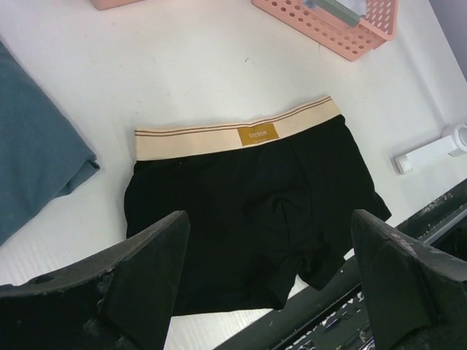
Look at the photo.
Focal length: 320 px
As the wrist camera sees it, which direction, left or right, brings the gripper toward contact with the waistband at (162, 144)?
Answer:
Left.
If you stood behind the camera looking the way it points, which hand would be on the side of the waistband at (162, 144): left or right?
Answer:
Left.
